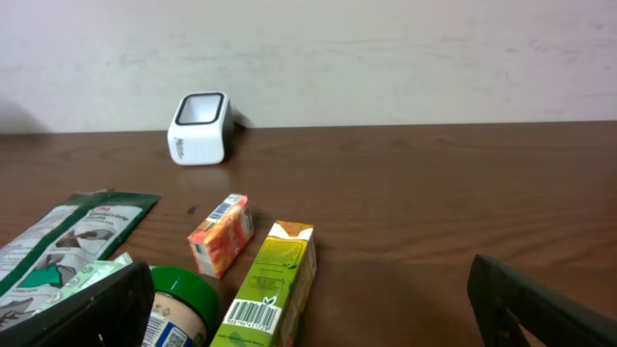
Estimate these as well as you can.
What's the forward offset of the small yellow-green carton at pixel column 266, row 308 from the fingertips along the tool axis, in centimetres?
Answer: approximately 8.1 cm
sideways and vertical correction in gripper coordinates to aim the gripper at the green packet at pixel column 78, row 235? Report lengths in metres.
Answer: left by 0.258 m, down by 0.140 m
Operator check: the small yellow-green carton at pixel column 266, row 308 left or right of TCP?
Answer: left
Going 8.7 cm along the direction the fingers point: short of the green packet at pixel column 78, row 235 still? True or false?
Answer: true
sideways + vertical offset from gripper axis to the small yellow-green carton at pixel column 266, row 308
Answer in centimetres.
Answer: left by 2.7 cm, down by 10.0 cm
